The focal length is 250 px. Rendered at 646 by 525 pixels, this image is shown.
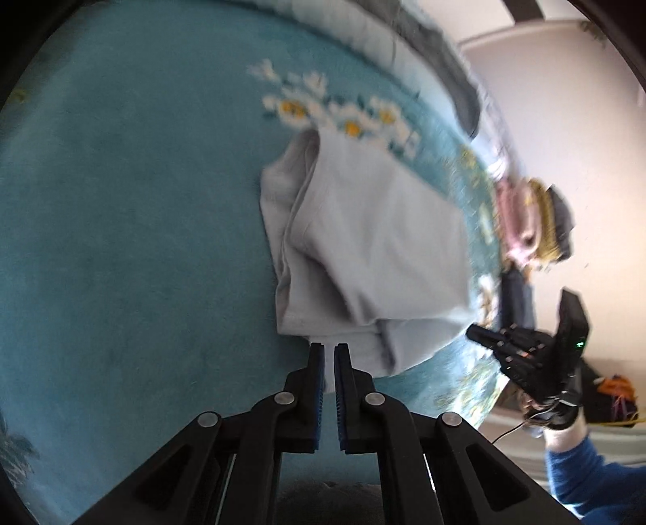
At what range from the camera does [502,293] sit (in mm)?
471

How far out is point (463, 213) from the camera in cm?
33.3

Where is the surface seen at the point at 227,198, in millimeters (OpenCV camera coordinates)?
(-58, -50, 136)

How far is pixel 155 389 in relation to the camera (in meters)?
0.10

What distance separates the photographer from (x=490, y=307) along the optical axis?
408 millimetres

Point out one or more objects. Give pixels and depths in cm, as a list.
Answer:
- teal flowered bedspread (120, 242): 9.8 cm
- white folded shirt (375, 242): 17.0 cm

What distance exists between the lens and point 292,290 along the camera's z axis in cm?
14.6

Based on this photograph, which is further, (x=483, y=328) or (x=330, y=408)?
(x=483, y=328)

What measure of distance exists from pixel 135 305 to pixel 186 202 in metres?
0.06

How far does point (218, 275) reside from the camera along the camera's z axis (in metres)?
0.13

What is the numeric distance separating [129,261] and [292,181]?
0.361ft

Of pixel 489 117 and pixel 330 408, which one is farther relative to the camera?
pixel 489 117

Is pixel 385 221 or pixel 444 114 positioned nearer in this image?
pixel 385 221

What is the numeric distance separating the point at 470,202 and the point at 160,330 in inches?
17.71

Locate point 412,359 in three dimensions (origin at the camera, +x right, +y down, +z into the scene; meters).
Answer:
(0.071, 0.063, 0.188)

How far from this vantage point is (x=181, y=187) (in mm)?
118

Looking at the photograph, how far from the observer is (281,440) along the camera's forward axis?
2.55 inches

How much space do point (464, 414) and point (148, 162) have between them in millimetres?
525
